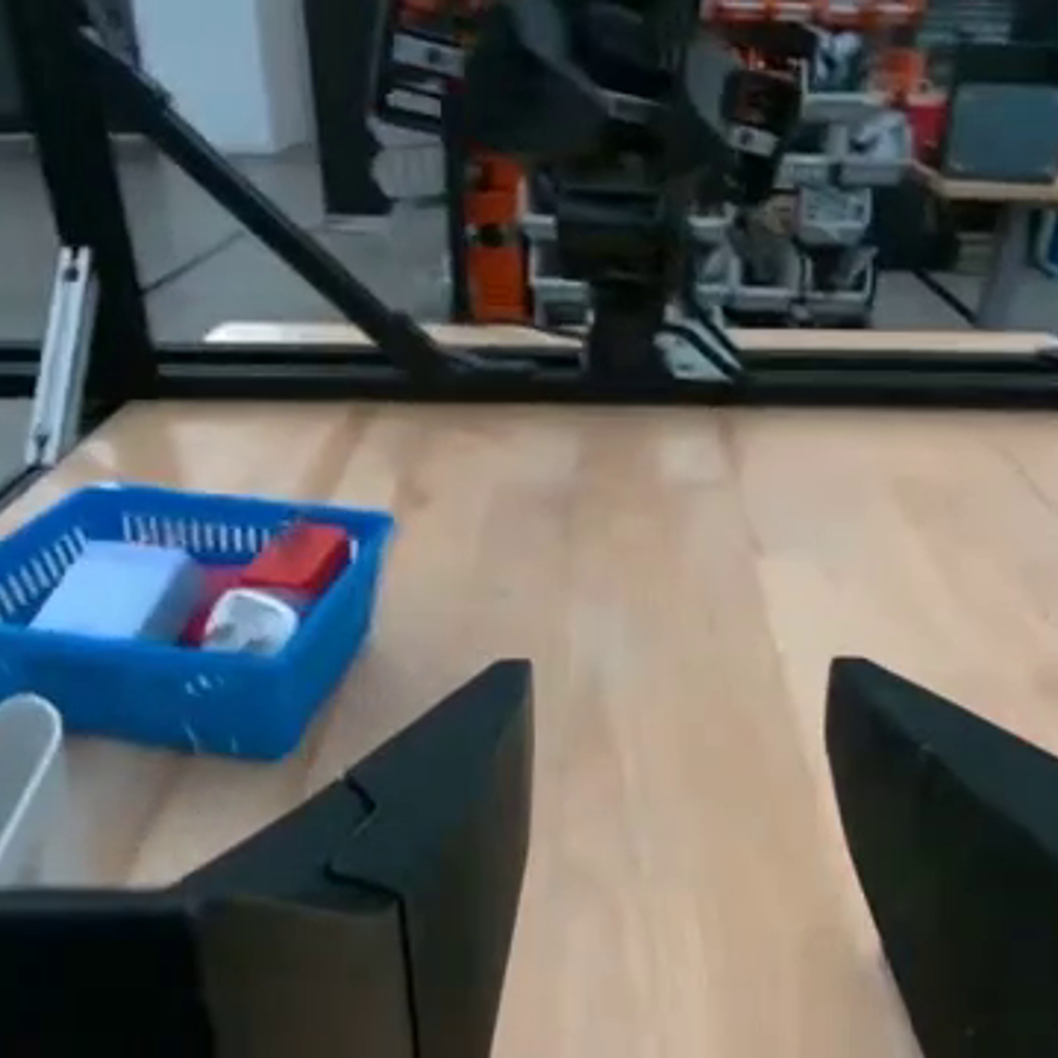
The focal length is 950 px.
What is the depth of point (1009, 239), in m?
2.299
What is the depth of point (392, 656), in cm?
41.3
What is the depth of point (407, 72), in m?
0.371
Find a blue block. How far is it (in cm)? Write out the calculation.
Position in the image: (127, 589)
Edge pixels: (59, 583), (199, 599)
Size in pixels = sqrt((199 - 59)^2 + (599 - 583)^2) = 141 px
True size: about 5.1 cm
Distance = focal length * true size / size in pixels = 950 * 5.1 / 141 = 34.4 cm
